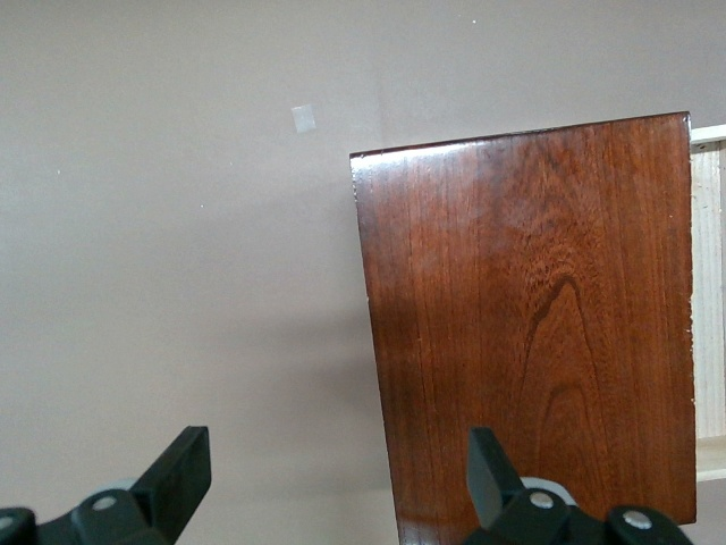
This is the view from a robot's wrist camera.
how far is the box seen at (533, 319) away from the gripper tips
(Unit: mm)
Around 234 mm

